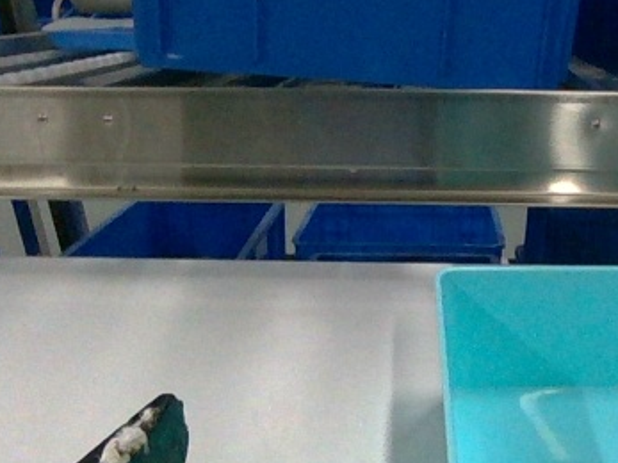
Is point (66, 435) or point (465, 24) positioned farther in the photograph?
point (465, 24)

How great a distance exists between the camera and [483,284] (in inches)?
18.07

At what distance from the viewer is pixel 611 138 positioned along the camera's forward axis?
1.829 ft

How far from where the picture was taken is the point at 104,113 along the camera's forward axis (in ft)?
2.080

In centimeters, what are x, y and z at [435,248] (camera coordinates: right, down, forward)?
(25.9, 3.5, 145.7)

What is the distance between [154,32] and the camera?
2.502ft

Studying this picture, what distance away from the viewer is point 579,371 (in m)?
0.481

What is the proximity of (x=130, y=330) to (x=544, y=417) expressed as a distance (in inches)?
13.48

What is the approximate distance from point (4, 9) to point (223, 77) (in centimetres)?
76.2

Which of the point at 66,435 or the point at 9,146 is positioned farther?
the point at 9,146

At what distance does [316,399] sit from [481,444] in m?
0.124

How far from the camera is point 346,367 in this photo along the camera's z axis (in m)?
0.543

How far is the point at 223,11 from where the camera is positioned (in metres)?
0.741

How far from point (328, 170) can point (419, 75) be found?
179 millimetres

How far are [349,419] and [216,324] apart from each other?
169 millimetres

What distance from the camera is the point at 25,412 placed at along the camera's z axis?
1.763ft

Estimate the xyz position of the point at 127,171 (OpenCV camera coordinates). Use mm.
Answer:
(-153, -51, 652)

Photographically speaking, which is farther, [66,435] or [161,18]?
[161,18]

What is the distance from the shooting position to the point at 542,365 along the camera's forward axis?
483 millimetres

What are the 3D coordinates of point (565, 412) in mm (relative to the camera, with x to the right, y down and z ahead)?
(176, 125, 472)

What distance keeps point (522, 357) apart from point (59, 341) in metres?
0.370
